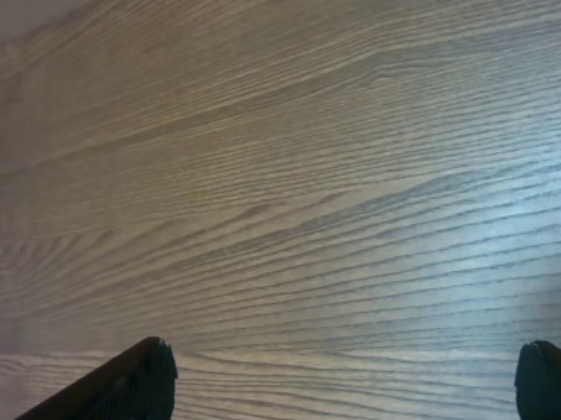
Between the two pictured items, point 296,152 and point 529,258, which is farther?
point 296,152

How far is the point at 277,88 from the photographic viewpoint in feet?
1.324

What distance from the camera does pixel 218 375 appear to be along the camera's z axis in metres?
0.421

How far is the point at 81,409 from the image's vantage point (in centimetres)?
7.0

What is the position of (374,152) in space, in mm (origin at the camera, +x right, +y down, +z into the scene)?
(71, -43, 352)

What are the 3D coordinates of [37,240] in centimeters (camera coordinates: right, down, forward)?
(-26.8, 3.3, 57.0)

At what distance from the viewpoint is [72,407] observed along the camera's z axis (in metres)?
0.070

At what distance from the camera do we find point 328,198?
14.60 inches

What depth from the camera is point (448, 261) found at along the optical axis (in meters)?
0.317

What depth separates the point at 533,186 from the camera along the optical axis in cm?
28.9

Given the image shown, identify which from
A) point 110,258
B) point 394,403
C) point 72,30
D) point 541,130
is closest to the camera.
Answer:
point 541,130

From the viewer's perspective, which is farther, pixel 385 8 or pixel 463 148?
pixel 385 8

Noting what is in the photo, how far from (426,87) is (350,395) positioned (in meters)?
0.234

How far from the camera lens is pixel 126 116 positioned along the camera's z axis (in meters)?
0.503

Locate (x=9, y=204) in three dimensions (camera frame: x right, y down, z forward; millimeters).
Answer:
(-315, -8, 604)

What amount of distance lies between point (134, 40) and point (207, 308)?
28.4cm

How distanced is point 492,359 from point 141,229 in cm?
33.7

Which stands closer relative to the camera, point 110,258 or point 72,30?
point 110,258

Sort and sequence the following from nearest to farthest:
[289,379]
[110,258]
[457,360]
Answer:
[457,360] < [289,379] < [110,258]

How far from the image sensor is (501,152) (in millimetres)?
301

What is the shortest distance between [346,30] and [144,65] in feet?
0.736

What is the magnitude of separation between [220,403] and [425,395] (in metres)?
0.181

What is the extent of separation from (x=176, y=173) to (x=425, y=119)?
24.0cm
